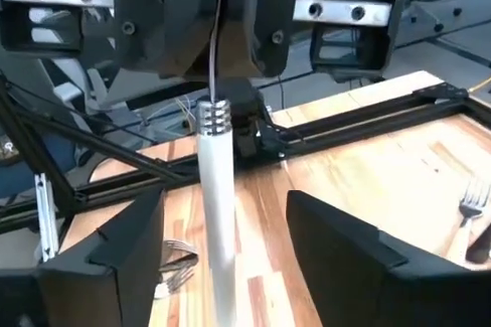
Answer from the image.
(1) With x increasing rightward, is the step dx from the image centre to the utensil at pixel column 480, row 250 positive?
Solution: yes
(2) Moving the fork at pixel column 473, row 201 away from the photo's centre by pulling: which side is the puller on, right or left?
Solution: right
